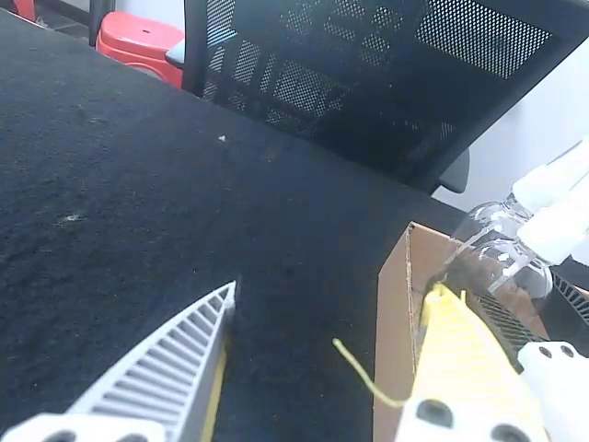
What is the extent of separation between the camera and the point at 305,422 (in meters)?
0.21

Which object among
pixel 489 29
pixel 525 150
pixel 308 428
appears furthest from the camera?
pixel 525 150

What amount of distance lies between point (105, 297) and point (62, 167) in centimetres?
11.0

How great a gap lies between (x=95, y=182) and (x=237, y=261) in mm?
109

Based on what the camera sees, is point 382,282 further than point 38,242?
Yes

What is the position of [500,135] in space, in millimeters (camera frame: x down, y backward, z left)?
(-260, -1380, -710)

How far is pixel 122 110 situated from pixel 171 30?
1021 millimetres

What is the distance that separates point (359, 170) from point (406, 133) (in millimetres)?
178

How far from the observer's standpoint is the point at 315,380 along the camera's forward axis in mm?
224

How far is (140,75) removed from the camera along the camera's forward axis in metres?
0.40

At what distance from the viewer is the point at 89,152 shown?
297mm

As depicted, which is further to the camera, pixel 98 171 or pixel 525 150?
pixel 525 150

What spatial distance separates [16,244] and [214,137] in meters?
0.18

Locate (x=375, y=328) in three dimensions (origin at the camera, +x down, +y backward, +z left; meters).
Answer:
(0.072, -0.265, -0.058)

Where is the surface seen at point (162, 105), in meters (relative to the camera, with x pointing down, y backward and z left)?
(-0.098, -0.374, 0.109)

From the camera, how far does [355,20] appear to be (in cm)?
47.4

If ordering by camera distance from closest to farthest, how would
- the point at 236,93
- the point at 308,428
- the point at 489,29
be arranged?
the point at 308,428
the point at 489,29
the point at 236,93

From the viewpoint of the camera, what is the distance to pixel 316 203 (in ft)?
1.12

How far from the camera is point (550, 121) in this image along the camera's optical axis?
1.30m

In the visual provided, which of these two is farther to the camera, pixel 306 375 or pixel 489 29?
pixel 489 29

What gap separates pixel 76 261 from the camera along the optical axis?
0.751ft

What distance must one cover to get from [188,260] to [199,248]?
0.01 m

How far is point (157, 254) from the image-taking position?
0.25 m
